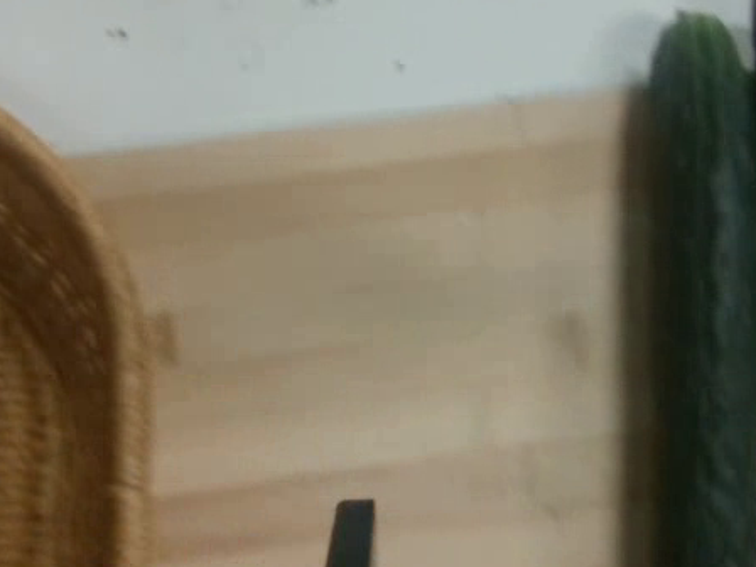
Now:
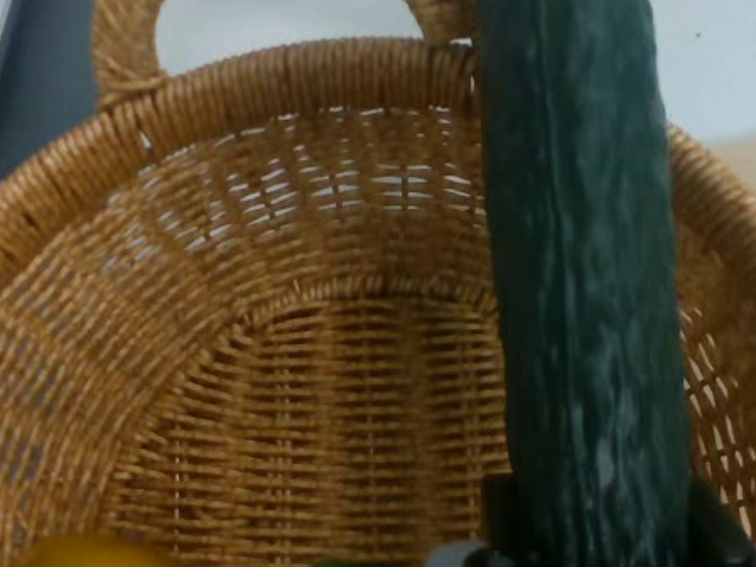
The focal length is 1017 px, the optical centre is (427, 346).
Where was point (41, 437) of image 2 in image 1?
out of view
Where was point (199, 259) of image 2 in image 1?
out of view
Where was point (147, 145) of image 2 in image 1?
out of view
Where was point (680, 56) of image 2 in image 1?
[155, 56]
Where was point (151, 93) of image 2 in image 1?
out of view
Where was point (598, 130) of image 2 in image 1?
out of view
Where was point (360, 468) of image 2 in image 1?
out of view
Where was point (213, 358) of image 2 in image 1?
out of view
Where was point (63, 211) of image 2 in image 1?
out of view
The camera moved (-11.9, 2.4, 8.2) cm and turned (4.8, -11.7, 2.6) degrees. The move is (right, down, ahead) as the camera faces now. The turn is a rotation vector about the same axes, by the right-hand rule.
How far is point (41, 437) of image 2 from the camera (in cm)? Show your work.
In image 1: out of view, so can't triangulate
Depth ≈ 31.9 cm
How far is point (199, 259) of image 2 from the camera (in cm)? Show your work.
In image 1: out of view, so can't triangulate
Depth ≈ 33.3 cm
